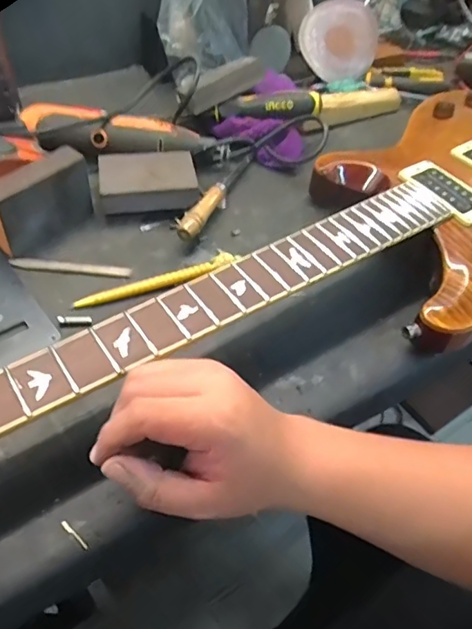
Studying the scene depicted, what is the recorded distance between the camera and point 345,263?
42.9 centimetres

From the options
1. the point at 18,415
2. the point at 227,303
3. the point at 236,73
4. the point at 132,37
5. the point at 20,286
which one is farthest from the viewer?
the point at 132,37

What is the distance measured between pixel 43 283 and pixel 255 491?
28.3cm

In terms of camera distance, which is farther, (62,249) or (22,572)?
(62,249)

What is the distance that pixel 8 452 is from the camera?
1.204 ft

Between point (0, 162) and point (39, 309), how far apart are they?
15.5 centimetres

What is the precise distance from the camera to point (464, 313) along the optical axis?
42.6cm

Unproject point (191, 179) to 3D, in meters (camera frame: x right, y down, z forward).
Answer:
(-0.047, -0.140, 0.525)

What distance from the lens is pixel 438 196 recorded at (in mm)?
501

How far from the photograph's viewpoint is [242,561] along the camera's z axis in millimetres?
978

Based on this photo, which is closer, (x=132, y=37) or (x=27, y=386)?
(x=27, y=386)

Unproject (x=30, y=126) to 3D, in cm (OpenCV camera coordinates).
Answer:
(-22.9, -21.0, 56.0)

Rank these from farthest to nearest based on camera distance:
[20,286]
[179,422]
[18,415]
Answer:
[20,286]
[18,415]
[179,422]

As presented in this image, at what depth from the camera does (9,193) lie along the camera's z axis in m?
0.438

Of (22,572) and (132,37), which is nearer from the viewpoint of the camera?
(22,572)

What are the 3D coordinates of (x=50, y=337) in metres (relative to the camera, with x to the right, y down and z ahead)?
(-0.159, 0.020, 0.431)

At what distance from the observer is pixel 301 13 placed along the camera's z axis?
0.771 meters

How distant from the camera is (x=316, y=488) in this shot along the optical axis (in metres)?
0.338

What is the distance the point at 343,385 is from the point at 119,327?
7.68 inches

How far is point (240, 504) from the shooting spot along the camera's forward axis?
313mm

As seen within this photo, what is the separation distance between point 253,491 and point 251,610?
30.99 inches

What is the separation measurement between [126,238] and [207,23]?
0.349 m

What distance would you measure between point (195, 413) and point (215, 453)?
0.026 m
